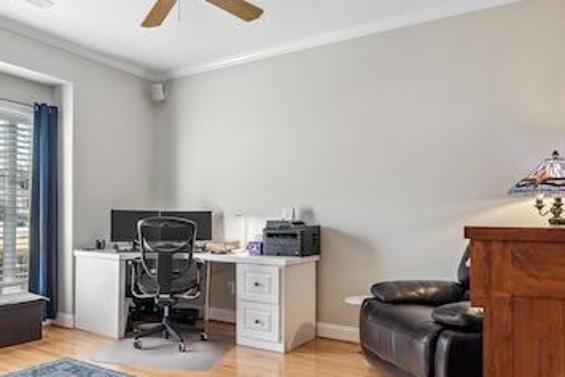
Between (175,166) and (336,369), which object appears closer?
(336,369)

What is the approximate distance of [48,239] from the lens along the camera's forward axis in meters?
4.14

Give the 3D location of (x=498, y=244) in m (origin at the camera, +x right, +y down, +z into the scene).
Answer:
(0.57, 0.16, 1.38)

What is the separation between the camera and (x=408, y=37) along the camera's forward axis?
4061 millimetres

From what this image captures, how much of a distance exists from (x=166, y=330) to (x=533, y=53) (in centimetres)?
345

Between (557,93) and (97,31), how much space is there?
140 inches

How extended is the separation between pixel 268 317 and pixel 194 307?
1.27m

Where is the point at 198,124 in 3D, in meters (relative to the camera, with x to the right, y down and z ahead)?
(-0.93, -0.68, 5.03)

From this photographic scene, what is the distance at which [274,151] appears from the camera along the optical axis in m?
4.57

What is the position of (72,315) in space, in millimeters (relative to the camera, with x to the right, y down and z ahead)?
(-2007, 1216, 4175)

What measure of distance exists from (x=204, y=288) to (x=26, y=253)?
1.80 metres

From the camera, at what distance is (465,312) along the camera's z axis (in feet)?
8.37

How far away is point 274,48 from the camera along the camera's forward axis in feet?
15.0

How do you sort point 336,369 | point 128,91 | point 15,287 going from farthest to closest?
point 128,91, point 15,287, point 336,369

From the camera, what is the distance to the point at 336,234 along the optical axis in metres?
4.24

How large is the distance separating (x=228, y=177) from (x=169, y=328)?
5.49 feet

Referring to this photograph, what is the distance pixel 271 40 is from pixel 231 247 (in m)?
1.94

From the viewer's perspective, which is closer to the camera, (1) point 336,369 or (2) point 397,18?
(1) point 336,369

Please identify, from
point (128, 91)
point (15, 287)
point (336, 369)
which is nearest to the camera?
point (336, 369)

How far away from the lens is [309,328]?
161 inches

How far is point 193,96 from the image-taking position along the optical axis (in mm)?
5086

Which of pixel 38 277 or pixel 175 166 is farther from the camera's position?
pixel 175 166

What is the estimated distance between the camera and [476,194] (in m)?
3.75
